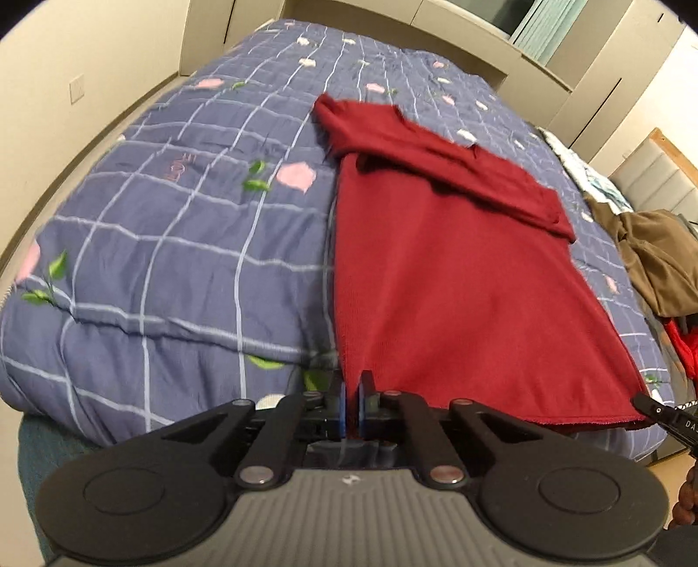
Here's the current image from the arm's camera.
The spot at pixel [258, 201] or the quilt at pixel [175, 244], which one's closer? Answer: The quilt at pixel [175, 244], it seems.
Please report the distance between the lens and the spot at pixel [168, 145]. Give it in centimeters. Answer: 28.0 centimeters from the camera.
Does the camera see the spot at pixel [402, 201] from a shorter distance than the spot at pixel [547, 450]? Answer: No
Work out how far the spot at pixel [563, 328] is from the camera's viewpoint. Give it in centimeters. Answer: Maybe 31.1 centimeters.
How far is the spot at pixel [531, 212] from where the picture was taken, in centimeters? Answer: About 43.2 centimeters from the camera.
